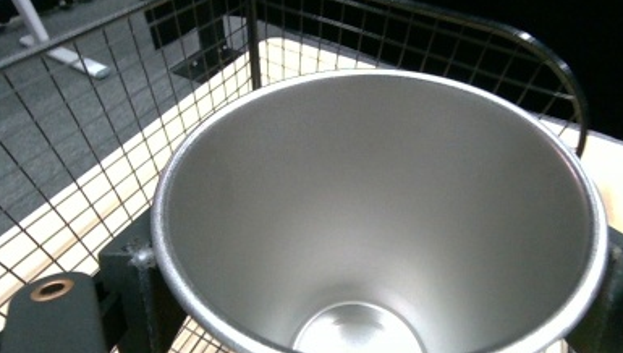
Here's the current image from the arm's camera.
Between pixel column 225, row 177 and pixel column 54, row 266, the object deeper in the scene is pixel column 54, row 266.
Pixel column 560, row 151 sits 7 centimetres from the camera.
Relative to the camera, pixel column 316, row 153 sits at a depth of 10 centimetres.
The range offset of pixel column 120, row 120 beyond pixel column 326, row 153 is 109 centimetres.
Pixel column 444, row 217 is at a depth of 10 centimetres.
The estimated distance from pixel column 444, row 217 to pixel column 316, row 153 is 4 centimetres.
